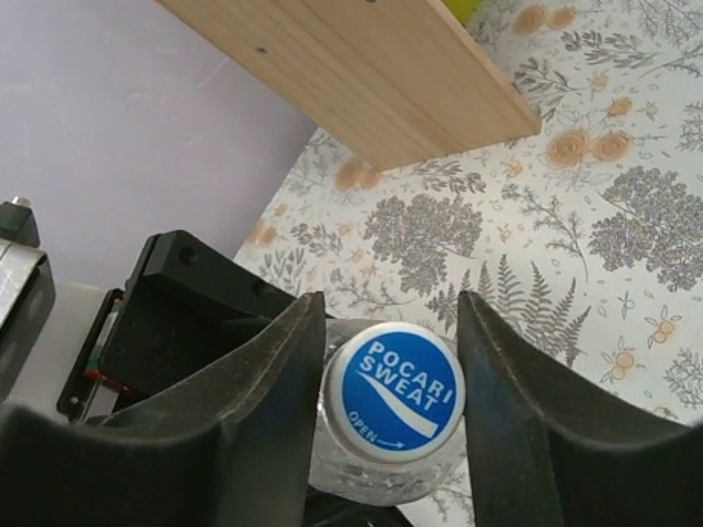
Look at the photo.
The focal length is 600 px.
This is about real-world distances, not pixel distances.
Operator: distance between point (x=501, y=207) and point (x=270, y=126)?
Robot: Roughly 38.4 cm in a straight line.
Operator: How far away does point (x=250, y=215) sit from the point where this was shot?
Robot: Roughly 83.9 cm.
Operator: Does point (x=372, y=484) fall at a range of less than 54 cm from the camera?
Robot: yes
